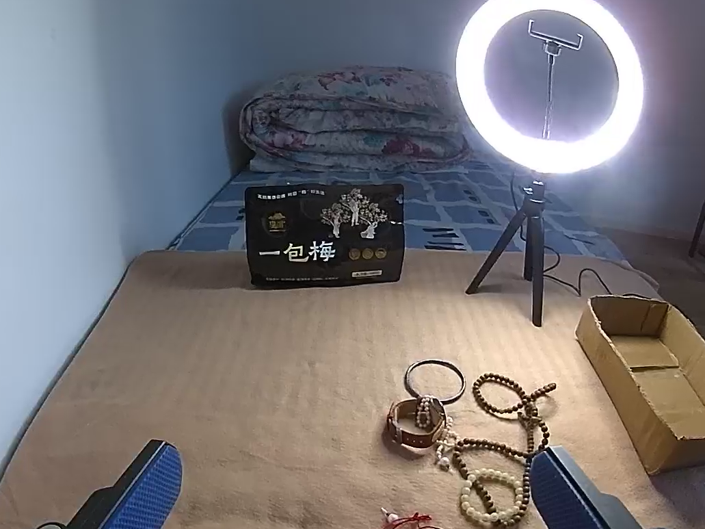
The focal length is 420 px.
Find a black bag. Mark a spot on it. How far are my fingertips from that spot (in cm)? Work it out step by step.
Where the fingertips would meet: at (351, 436), depth ≈ 13.1 cm
Black bag: at (307, 235), depth ≈ 60.3 cm
Forward = object depth - fingertip depth = 60.3 - 13.1 = 47.2 cm
Right of the fingertips ≈ -6.5 cm
Down from the fingertips ≈ -16.7 cm
Distance = √(forward² + right² + down²) = √(47.2² + (-6.5)² + (-16.7)²) = 50.5 cm
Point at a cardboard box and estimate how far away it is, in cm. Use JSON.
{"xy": [683, 408], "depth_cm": 40.4}
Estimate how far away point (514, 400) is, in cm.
44.4
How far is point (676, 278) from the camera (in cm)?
141.1
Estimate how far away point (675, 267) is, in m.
1.495
